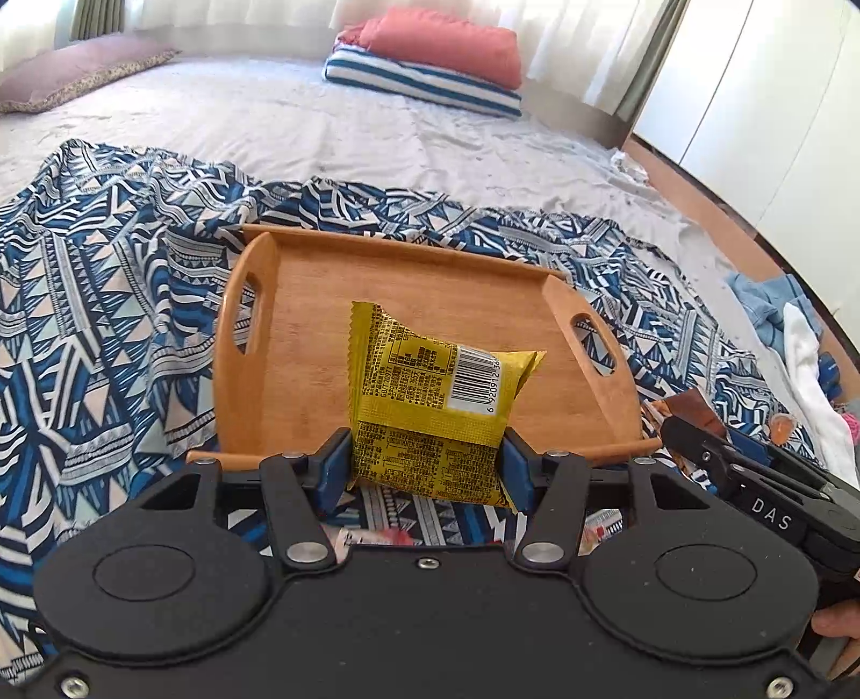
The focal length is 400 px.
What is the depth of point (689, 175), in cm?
108.8
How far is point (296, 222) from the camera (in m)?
0.406
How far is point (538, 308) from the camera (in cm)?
43.4
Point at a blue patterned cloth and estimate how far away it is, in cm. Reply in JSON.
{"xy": [121, 251], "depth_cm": 29.4}
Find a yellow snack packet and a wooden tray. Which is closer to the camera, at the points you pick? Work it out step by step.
Yellow snack packet: at (431, 404), depth ≈ 13.9 cm
Wooden tray: at (279, 394), depth ≈ 26.3 cm
Depths: 13.9 < 26.3
Closer: yellow snack packet
